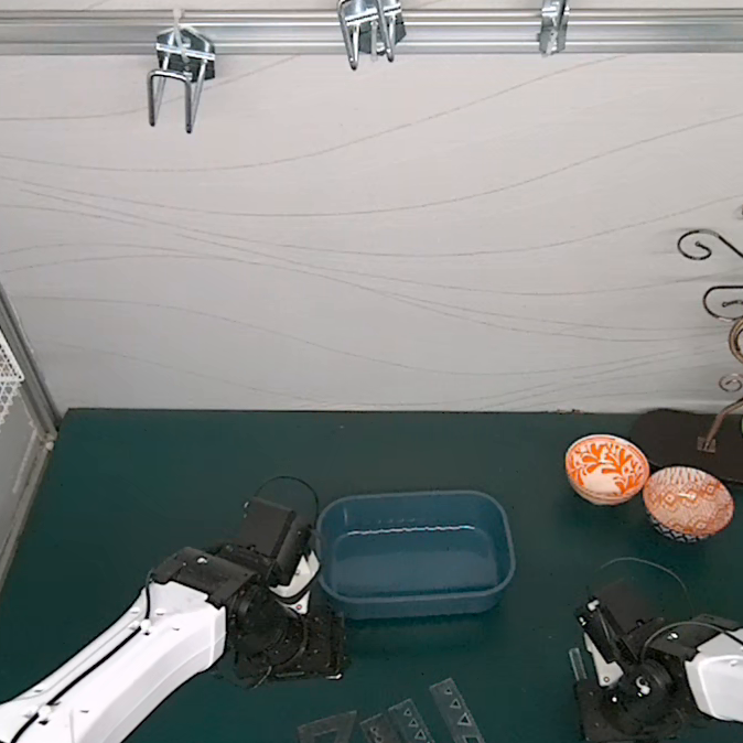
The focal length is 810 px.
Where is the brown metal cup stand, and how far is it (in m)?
(718, 447), 1.171 m
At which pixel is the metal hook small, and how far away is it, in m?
(552, 39), 0.792 m
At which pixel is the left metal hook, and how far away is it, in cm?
(187, 55), 79.4 cm
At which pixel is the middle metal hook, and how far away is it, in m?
(372, 15), 0.776 m
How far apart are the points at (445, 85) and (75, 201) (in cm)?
46.9
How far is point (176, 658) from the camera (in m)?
0.56
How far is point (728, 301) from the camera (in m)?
0.90
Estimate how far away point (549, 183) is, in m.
0.98
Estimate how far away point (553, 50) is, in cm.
80.0
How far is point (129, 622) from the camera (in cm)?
56.0
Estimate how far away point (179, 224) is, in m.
1.02
